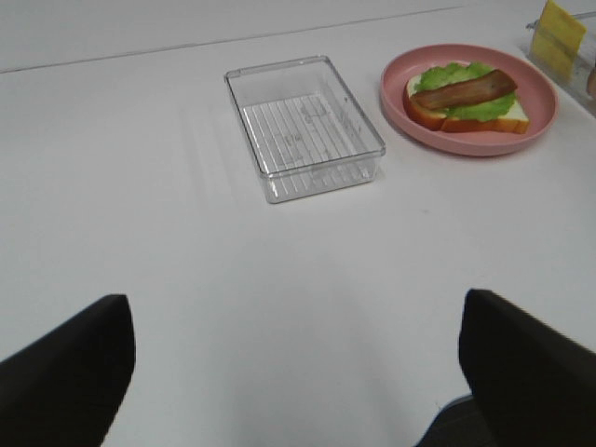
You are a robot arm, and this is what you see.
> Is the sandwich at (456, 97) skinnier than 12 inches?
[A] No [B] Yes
[B] Yes
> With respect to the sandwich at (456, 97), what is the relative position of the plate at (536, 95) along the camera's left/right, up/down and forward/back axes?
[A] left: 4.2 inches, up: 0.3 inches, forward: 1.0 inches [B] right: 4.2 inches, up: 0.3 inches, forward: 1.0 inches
[B] right: 4.2 inches, up: 0.3 inches, forward: 1.0 inches
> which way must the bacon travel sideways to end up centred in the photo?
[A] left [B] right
[A] left
